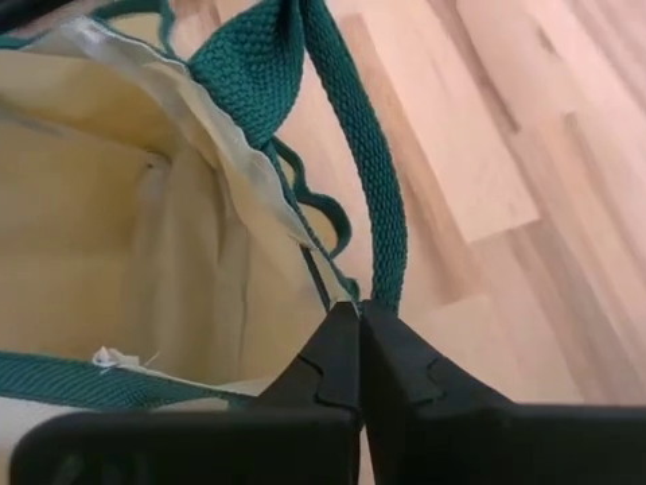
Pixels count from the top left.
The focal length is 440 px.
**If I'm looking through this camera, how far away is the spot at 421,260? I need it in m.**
0.230

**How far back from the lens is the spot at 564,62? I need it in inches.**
9.9

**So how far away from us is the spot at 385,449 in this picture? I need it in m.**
0.076

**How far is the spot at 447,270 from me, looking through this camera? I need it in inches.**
8.9

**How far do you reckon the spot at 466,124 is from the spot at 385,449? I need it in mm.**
213

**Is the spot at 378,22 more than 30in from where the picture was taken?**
Nope

